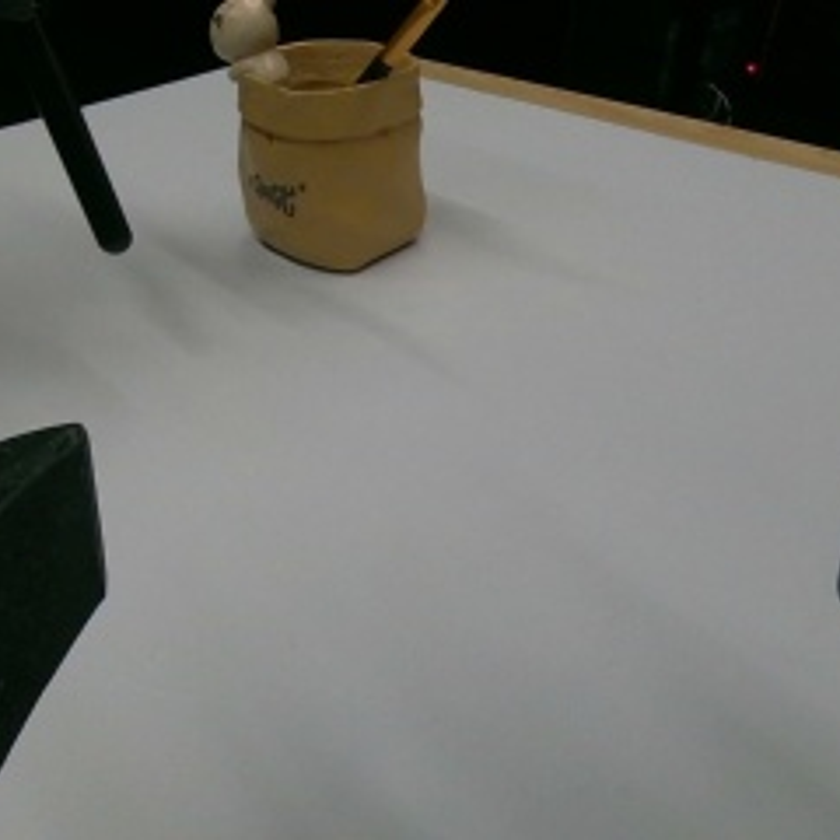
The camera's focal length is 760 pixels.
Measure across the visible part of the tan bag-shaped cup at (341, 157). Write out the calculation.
Actual size ≈ 7.6 cm
Opposite edges: (239, 157), (418, 157)
Apparent size = 418 - 239 = 179 px
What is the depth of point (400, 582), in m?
0.196
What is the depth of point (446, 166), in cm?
41.7
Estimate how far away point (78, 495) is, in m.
0.086
